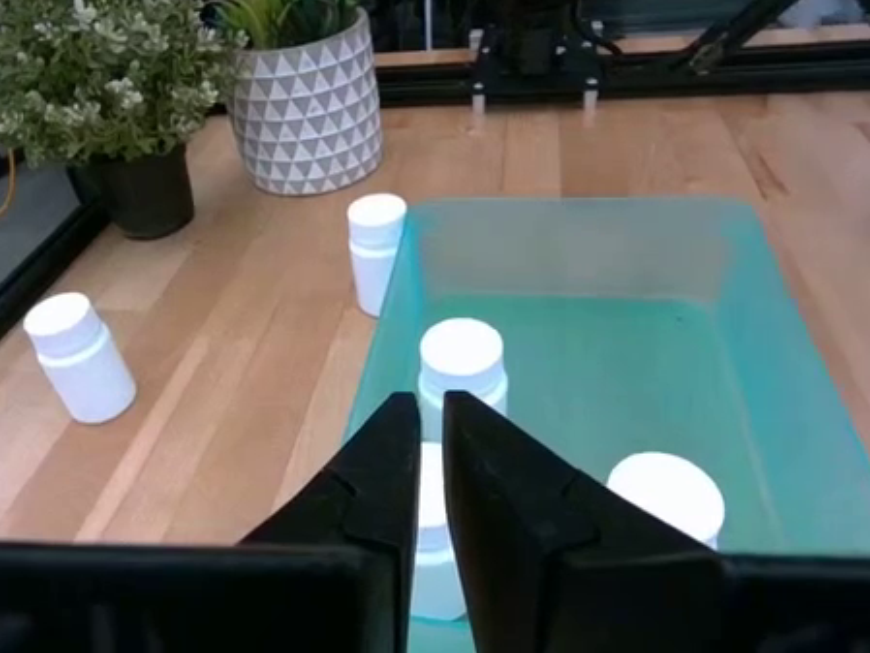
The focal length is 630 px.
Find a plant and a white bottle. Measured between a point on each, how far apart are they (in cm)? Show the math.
Plant: pixel (97, 70), depth ≈ 40.0 cm
White bottle: pixel (70, 336), depth ≈ 33.6 cm
Difference in the image plane ≈ 16.8 cm
Depth difference = 40.0 - 33.6 = 6.4 cm
Straight-line distance = √(difference in the image plane² + depth difference²) = √(16.8² + 6.4²) = 18.0 cm
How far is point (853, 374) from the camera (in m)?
0.327
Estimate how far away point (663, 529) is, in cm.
6.1
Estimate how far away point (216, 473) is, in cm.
33.2
